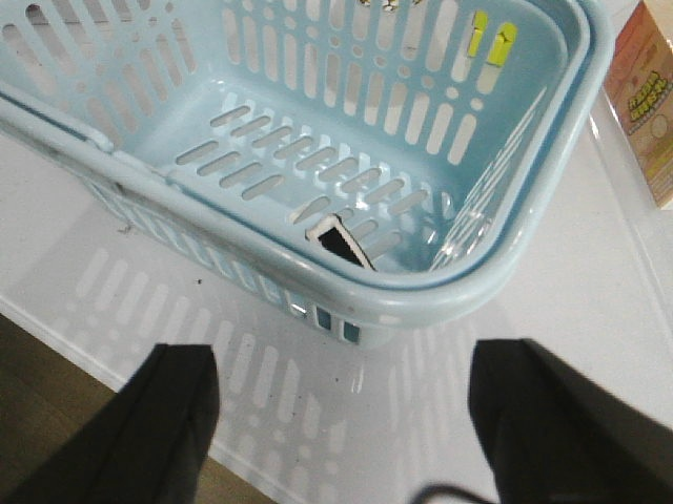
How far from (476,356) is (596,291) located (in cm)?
33.7

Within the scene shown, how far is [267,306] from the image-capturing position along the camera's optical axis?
0.383 metres

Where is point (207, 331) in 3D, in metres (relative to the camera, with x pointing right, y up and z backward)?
(-0.090, -0.066, -0.374)

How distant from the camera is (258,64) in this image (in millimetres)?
442

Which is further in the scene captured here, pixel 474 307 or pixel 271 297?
pixel 271 297

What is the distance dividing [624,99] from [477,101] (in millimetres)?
189

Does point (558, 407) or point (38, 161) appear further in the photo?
point (38, 161)

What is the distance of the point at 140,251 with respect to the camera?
0.401 meters

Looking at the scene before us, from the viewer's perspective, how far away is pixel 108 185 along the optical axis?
221mm

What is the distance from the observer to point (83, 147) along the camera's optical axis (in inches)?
8.59

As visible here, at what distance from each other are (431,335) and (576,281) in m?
0.124

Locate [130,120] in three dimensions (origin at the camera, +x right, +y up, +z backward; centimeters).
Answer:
(-15.8, 9.3, -40.7)

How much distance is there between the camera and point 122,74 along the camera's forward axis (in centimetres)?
38.5

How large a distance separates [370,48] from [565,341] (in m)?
0.254

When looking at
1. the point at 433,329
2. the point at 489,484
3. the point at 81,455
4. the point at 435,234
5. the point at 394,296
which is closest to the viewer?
the point at 81,455

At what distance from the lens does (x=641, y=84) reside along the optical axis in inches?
17.09

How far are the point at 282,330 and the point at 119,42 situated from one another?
234 millimetres

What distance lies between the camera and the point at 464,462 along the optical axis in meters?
0.340

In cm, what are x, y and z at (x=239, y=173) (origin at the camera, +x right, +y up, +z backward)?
(-7.8, 5.5, -42.9)

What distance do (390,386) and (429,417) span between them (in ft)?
0.106

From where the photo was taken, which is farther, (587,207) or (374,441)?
(587,207)

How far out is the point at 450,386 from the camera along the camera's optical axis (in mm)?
362

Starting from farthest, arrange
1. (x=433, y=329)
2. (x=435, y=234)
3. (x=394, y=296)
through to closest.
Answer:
1. (x=435, y=234)
2. (x=433, y=329)
3. (x=394, y=296)
